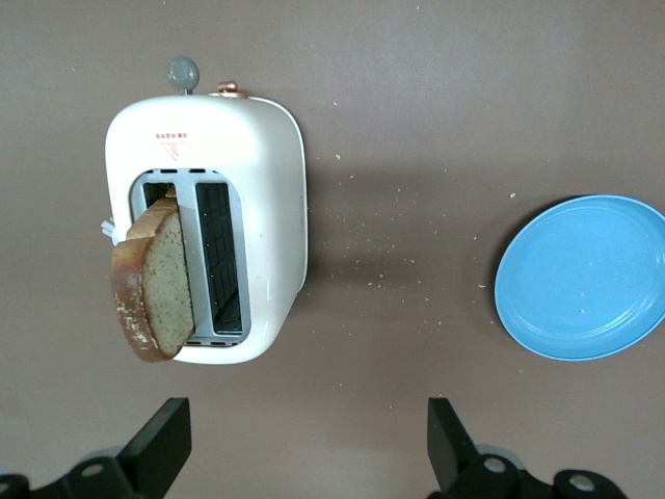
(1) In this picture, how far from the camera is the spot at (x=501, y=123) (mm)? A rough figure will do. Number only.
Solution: 419
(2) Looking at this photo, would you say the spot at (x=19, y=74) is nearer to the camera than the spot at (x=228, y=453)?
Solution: yes
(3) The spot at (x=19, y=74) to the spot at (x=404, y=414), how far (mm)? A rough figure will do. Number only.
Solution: 618
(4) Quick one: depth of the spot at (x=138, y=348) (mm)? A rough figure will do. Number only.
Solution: 269
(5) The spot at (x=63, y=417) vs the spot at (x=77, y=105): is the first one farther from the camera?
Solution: yes
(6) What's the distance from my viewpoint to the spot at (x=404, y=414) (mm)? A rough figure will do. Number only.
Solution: 549
